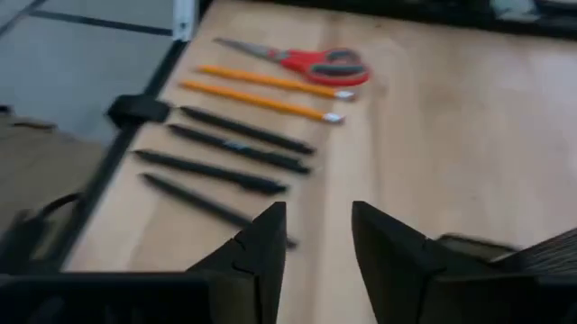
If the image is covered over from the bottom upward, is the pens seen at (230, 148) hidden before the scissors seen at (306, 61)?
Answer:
yes
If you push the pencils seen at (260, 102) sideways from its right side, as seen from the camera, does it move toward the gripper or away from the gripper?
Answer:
away from the gripper
